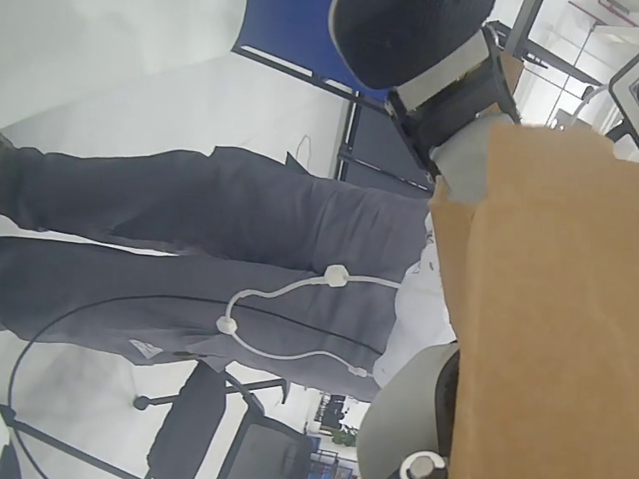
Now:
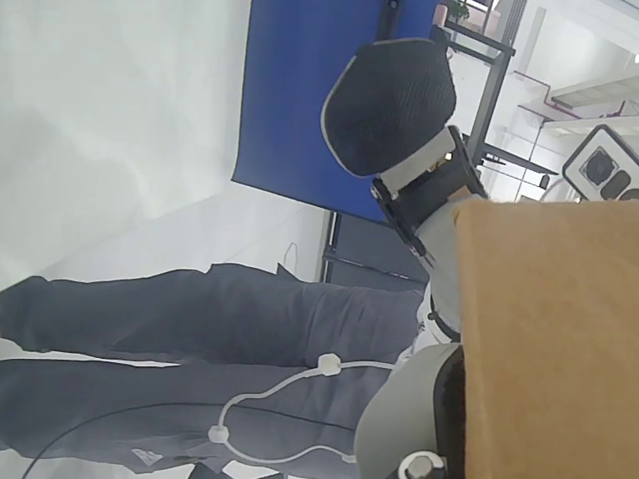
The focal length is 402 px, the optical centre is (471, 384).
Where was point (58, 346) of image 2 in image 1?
[55, 226]
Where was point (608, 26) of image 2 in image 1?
out of view
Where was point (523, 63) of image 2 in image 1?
out of view
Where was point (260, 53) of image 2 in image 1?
out of view
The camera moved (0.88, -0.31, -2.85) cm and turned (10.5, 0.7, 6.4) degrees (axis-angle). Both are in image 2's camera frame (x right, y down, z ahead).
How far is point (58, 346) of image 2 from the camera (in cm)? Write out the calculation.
Match in image 1: (55, 226)
Lens distortion: too large to triangulate
Depth by eye ~ 77.6 cm
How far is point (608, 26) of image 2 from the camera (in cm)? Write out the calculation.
Match in image 1: out of view, so can't triangulate
Depth by eye ~ 459.1 cm
